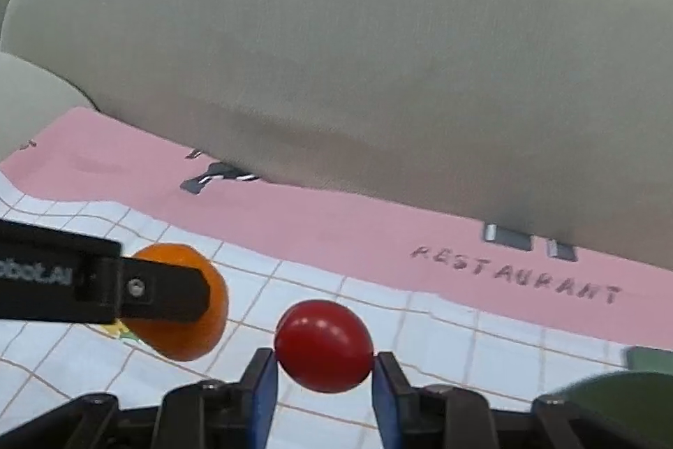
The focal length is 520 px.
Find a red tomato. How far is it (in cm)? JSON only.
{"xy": [324, 348], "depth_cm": 13.4}
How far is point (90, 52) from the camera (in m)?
0.538
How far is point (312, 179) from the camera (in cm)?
48.8
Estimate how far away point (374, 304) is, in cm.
34.8
